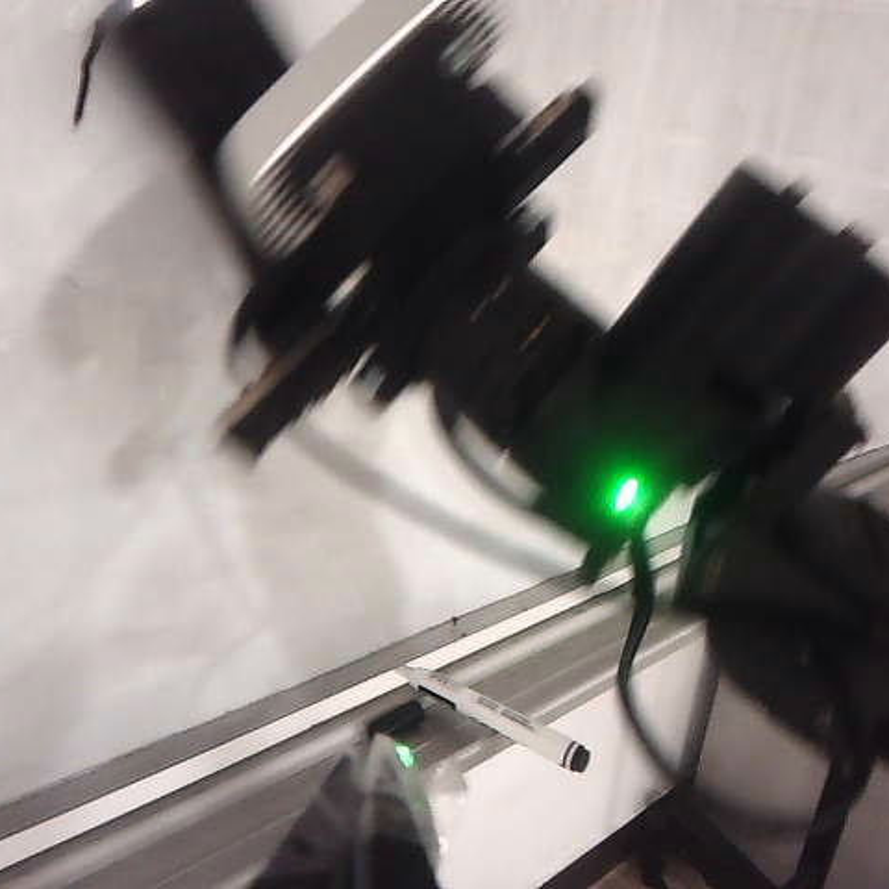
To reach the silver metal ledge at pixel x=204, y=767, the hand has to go left.
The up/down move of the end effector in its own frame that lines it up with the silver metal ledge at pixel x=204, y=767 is 273 mm down.
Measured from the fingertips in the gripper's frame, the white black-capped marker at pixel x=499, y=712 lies 40 mm to the right, 284 mm down and 281 mm forward.
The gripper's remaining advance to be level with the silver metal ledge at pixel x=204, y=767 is 232 mm.
